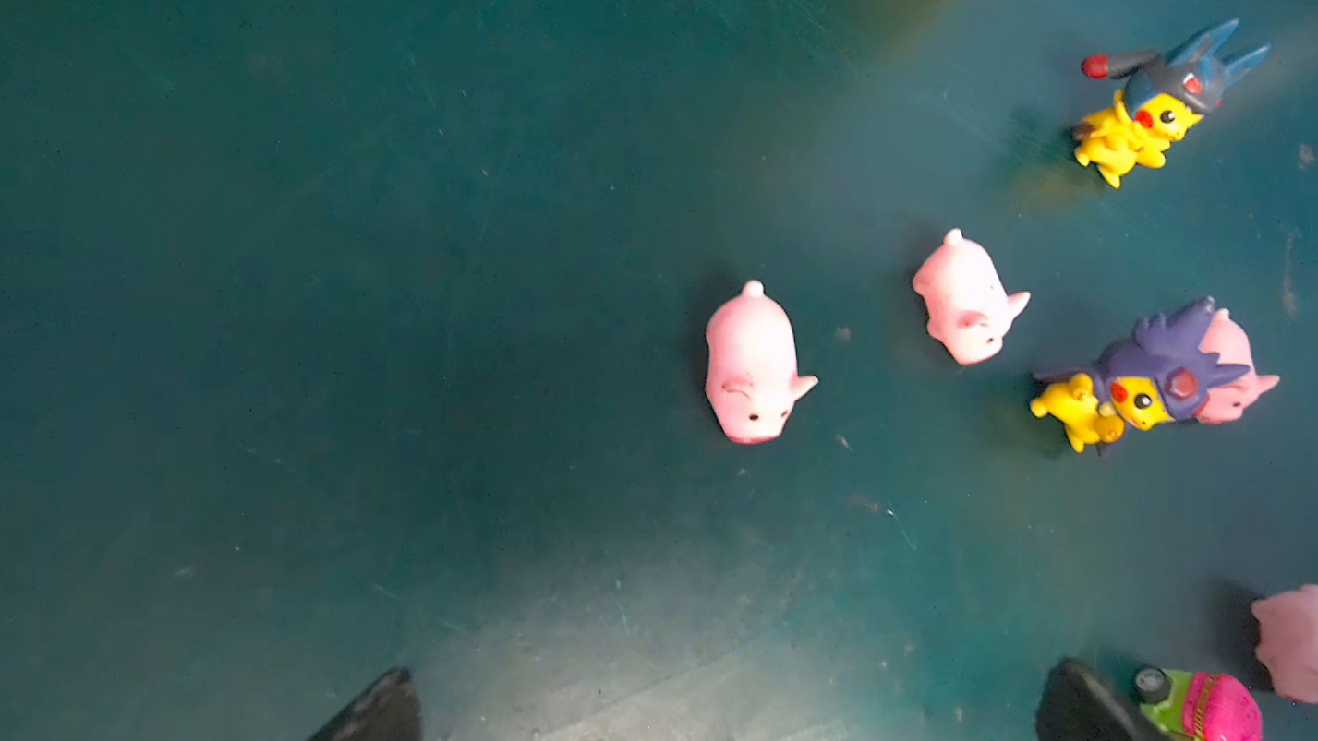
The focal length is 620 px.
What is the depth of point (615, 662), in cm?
19.0
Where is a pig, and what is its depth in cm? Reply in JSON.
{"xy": [755, 386], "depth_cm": 20.0}
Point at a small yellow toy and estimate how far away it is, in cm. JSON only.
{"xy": [1175, 89], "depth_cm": 26.8}
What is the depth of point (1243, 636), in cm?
29.2
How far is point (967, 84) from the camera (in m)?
0.293
